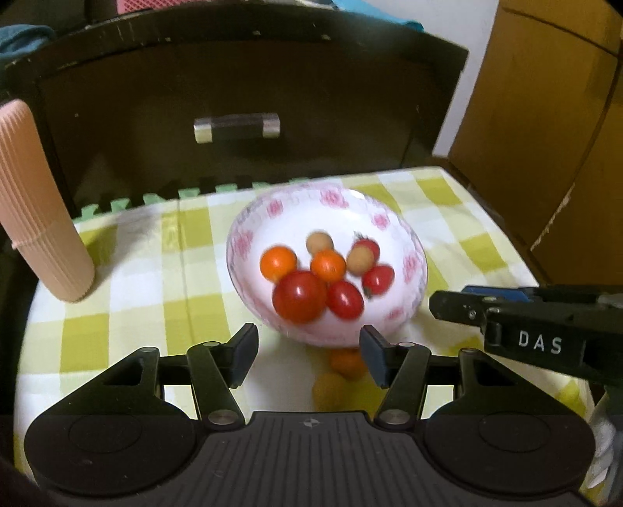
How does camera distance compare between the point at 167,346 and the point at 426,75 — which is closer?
the point at 167,346

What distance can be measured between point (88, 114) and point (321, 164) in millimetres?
281

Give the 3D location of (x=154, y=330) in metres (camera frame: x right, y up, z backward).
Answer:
(-0.129, -0.055, -0.212)

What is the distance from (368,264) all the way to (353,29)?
0.233 metres

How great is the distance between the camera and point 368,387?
211mm

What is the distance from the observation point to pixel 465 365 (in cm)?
7.8

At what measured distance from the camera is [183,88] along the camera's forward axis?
0.740ft

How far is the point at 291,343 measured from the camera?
0.745 ft

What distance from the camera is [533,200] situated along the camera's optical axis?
578 millimetres

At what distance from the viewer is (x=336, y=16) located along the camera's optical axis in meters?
0.203

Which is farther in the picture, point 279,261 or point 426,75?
point 426,75

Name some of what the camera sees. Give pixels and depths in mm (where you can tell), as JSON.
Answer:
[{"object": "checked cloth", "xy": [148, 273], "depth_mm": 244}, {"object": "pink ribbed cylinder", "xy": [43, 218]}, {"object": "flowered bowl", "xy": [410, 269], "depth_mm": 259}, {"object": "metal handle", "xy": [236, 126], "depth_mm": 261}, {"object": "large red tomato", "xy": [298, 296], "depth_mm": 207}, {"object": "loose orange fruit", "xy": [347, 360], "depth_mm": 202}]

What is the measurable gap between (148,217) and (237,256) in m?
0.133

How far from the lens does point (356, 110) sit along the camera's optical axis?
297 millimetres

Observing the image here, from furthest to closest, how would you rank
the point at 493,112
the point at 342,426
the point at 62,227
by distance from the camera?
the point at 493,112 → the point at 62,227 → the point at 342,426

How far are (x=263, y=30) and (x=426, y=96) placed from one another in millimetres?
207

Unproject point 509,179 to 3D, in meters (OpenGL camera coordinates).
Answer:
(0.551, 0.232, -0.645)

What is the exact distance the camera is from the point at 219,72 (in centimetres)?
22.5
